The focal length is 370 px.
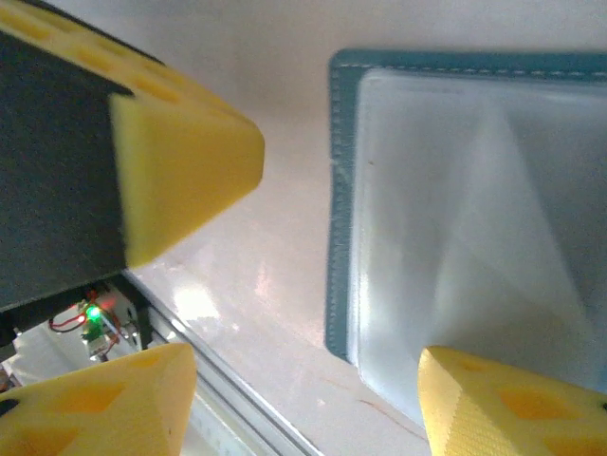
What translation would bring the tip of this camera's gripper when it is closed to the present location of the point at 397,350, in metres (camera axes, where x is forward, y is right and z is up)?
(0.021, 0.028, -0.004)

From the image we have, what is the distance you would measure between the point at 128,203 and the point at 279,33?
6.8 cm

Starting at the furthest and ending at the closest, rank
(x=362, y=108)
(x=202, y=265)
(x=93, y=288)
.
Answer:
1. (x=93, y=288)
2. (x=202, y=265)
3. (x=362, y=108)

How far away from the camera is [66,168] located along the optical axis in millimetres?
65

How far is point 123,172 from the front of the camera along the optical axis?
68mm

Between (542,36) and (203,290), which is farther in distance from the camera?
(203,290)

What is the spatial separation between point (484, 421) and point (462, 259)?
3.9 cm

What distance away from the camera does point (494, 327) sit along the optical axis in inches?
3.62

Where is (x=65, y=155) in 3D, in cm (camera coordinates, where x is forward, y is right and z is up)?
(6.3, -4.1, 1.2)

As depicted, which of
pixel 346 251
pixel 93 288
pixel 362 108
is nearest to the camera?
pixel 362 108

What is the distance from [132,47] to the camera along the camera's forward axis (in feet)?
0.317

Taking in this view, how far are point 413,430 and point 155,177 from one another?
132 millimetres

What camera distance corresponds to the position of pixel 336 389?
16.3cm

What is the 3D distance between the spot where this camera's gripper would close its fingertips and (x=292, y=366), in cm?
9.1

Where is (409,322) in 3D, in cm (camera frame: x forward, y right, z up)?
(10.8, 3.1, -2.7)

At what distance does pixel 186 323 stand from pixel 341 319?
0.477 ft

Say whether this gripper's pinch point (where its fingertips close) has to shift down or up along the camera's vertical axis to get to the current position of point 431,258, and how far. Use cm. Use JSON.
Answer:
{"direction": "up", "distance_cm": 2.6}

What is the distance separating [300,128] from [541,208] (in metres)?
0.069

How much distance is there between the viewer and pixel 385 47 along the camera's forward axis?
89 millimetres

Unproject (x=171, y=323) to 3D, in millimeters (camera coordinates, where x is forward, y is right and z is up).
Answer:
(262, -92, -67)

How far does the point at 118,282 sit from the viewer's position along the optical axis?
0.283 metres

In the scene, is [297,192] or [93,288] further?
[93,288]

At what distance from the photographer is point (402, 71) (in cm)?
8.6

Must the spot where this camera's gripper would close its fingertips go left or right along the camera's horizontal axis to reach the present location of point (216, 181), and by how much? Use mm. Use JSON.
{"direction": "left", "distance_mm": 20}

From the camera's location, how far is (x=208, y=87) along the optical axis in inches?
5.32

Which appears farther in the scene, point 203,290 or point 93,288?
point 93,288

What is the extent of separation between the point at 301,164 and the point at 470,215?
5.6 cm
